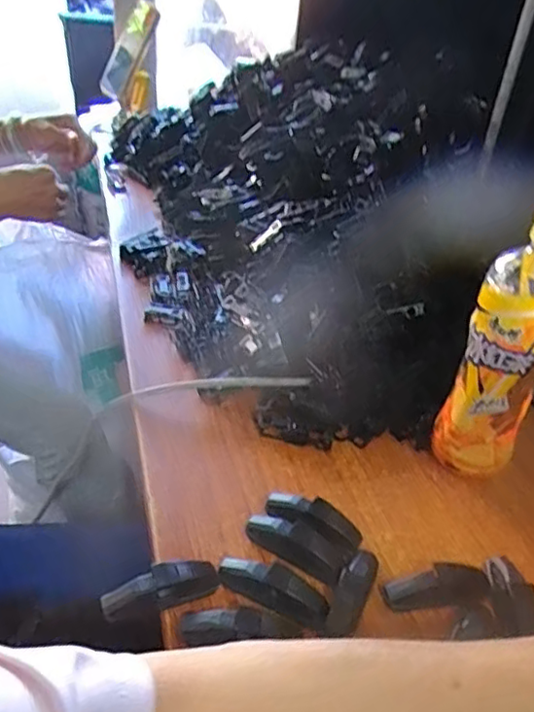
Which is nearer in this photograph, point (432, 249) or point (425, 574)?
point (425, 574)

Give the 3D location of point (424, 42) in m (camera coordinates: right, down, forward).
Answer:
(0.230, -0.456, 0.940)

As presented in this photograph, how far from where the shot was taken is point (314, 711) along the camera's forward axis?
0.819 feet

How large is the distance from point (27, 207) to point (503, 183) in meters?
0.583

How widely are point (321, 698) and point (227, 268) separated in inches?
21.07

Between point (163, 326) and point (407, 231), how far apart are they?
10.73 inches

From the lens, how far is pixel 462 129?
76.5 cm

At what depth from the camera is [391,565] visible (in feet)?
1.433

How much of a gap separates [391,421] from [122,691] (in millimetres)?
374

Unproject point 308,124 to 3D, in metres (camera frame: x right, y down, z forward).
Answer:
(0.056, -0.307, 0.852)

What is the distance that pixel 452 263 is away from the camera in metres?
0.638

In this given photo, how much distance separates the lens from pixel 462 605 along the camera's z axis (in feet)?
1.330

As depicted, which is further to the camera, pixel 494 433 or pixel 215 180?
pixel 215 180

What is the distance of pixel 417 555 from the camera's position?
446 mm

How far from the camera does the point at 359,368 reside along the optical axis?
573 millimetres

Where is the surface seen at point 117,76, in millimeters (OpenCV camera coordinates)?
(-333, -619, 1431)

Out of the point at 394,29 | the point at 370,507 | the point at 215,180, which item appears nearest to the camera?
the point at 370,507

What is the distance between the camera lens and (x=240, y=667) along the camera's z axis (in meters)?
0.260

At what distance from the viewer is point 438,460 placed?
521mm

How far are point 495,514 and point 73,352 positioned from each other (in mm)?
711

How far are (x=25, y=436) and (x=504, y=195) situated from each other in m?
0.653

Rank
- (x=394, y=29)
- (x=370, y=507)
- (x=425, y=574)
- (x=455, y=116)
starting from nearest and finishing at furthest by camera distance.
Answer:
(x=425, y=574)
(x=370, y=507)
(x=455, y=116)
(x=394, y=29)

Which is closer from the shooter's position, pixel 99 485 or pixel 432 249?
pixel 432 249
